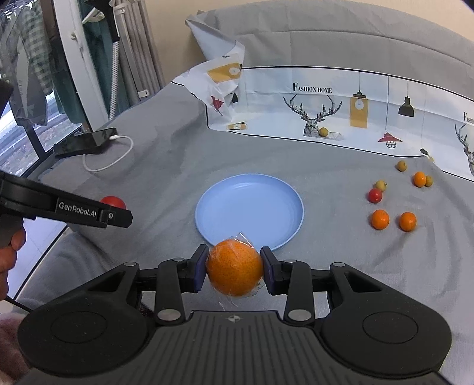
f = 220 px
Would the red tomato at (x=374, y=197) have a bigger row number than the orange fruit at (x=234, y=265) in an image array where row 0 is the top?
1. no 2. yes
1
Would pulling the red tomato at (x=374, y=197) toward the black phone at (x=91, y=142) mean dragging it to the left in the image?
1. no 2. yes
2
If you faced the camera, which of your ears, left or right, would be nearer to the black phone?
1. left 2. right
2
If someone denied that the orange fruit at (x=234, y=265) is farther from the camera than the black phone, would they be wrong or right?
1. right 2. wrong
1
Suppose a depth sensor's output is colored so far things are bright and near things are dark. Which of the orange fruit at (x=234, y=265) or the red tomato at (x=374, y=197) shows up brighter?
1. the red tomato 2. the orange fruit
1
